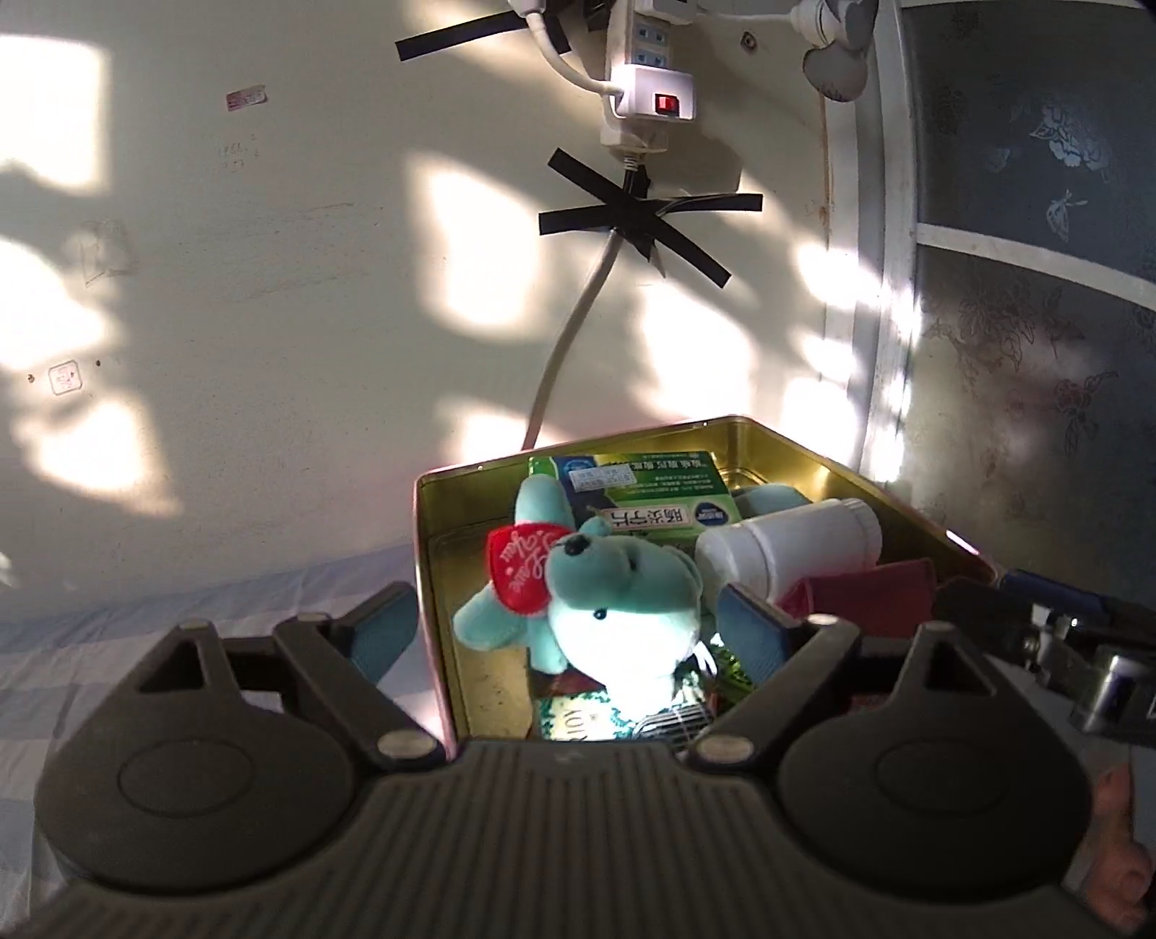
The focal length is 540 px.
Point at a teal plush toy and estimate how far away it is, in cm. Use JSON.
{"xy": [596, 601], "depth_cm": 22.7}
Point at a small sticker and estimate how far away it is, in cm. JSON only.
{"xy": [251, 96], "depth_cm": 28.2}
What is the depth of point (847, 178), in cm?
47.1
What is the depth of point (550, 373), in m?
0.470
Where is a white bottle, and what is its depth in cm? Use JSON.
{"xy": [768, 552], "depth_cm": 26.4}
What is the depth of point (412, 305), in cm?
40.2
